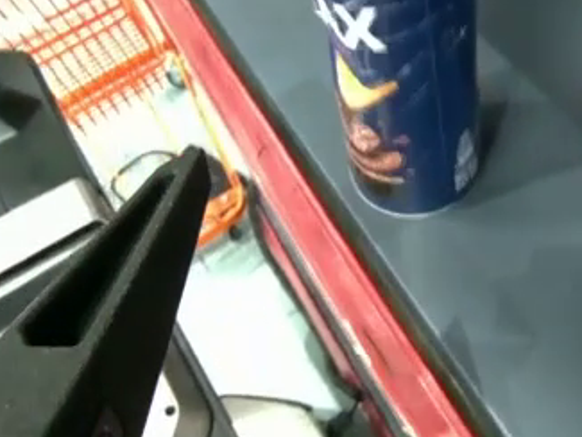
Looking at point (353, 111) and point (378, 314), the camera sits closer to point (353, 111).
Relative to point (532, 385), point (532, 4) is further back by 10.2 cm.
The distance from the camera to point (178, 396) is 39.9 cm.
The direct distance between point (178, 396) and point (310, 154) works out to 18.6 cm.
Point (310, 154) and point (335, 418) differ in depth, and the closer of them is point (310, 154).
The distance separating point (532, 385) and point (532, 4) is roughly 22.8 cm.
